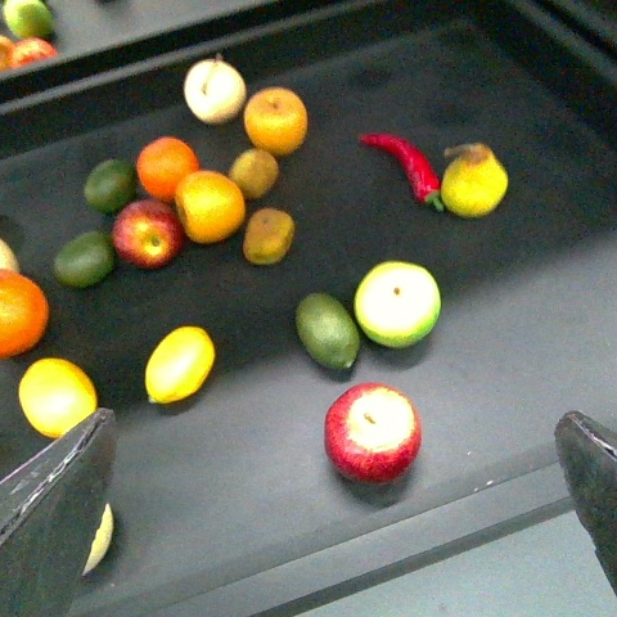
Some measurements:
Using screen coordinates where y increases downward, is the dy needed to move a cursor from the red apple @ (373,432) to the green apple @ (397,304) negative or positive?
negative
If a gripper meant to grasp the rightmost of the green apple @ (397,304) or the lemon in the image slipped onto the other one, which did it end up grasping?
the lemon
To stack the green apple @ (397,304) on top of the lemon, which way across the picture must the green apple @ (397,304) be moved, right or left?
left
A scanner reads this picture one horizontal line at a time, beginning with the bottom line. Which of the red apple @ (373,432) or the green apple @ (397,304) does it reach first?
the red apple
